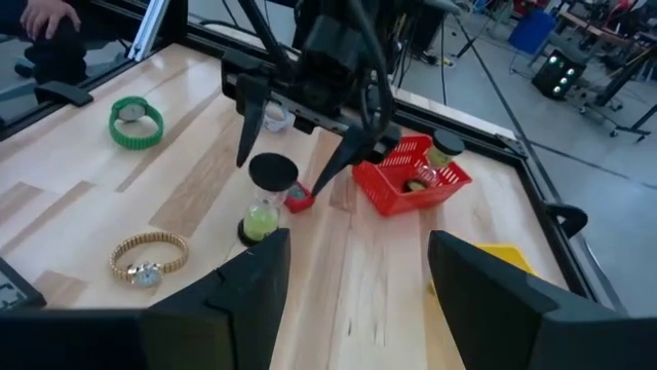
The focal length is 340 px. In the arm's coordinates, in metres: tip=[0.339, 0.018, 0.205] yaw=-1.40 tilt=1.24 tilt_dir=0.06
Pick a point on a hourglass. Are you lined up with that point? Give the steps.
Hourglass: pixel (266, 197)
Going straight down, the gripper lands: below the picture
Gap right in the picture: about -0.028 m
Gap up in the picture: about 0.174 m
Picture right, in the arm's axes = (cos(yaw), sin(yaw)) = (cos(-1.40), sin(-1.40)) = (0.170, -0.985)
Picture up, in the arm's axes = (-sin(yaw), cos(yaw)) = (0.985, 0.170)
Move = gap right * picture right + gap up * picture up = -0.028 * (0.170, -0.985) + 0.174 * (0.985, 0.170) = (0.167, 0.057) m
New position = tip + move = (0.339, 0.018) + (0.167, 0.057) = (0.506, 0.075) m
Length of the move = sqrt(0.167^2 + 0.057^2) = 0.176 m
Lined up (within 0.02 m)? 0.176 >= 0.02, so no
